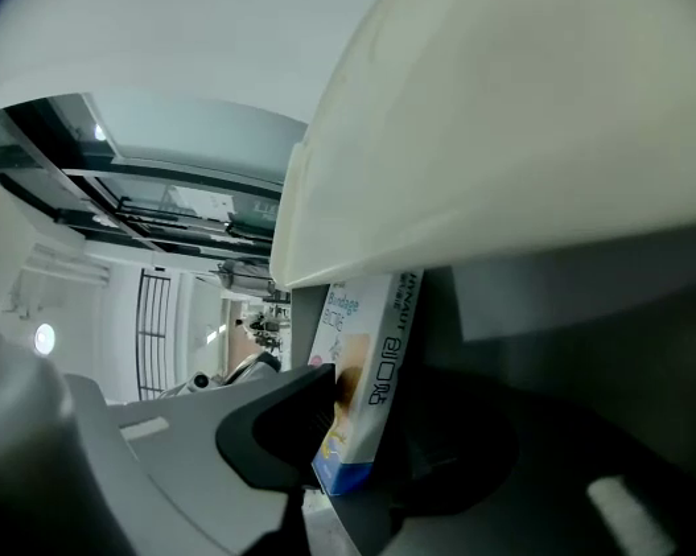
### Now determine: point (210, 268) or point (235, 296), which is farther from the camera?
point (235, 296)

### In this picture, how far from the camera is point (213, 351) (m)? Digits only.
4.17

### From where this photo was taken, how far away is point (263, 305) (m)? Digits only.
4.60

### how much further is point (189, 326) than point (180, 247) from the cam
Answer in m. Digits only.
0.92

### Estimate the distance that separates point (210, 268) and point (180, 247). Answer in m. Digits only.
0.64

